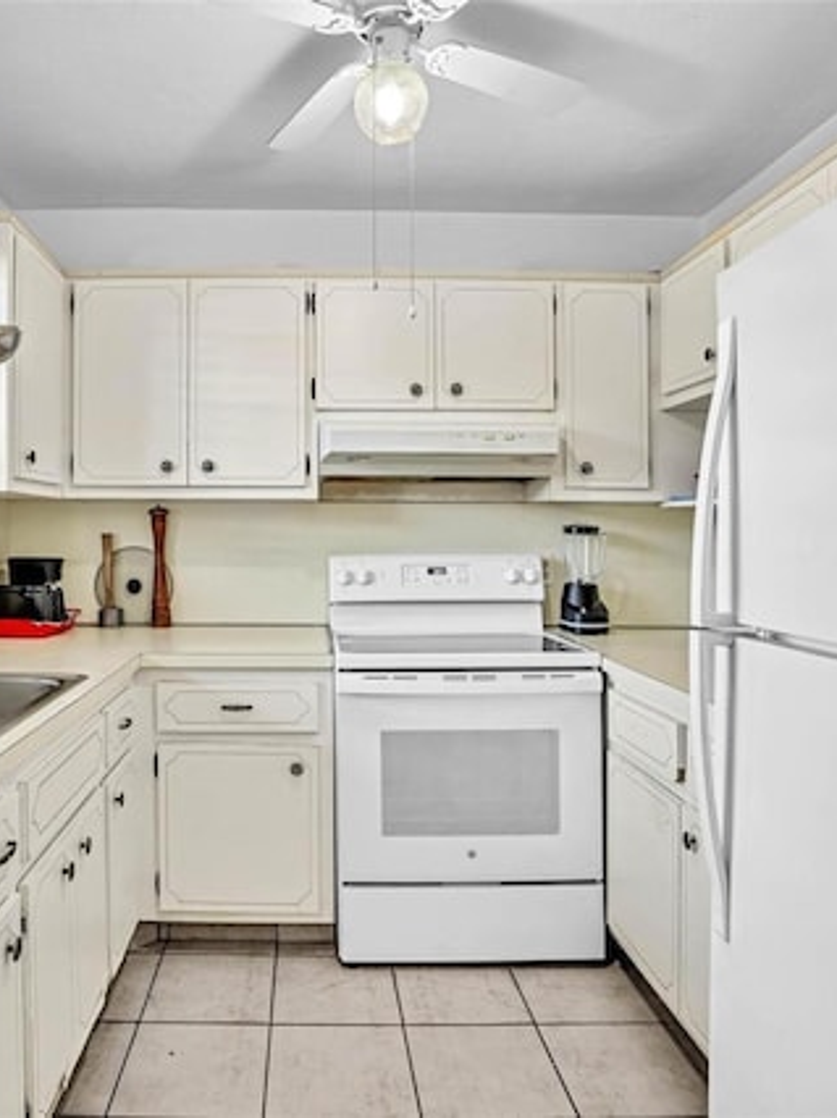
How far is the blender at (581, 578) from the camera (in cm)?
314.5
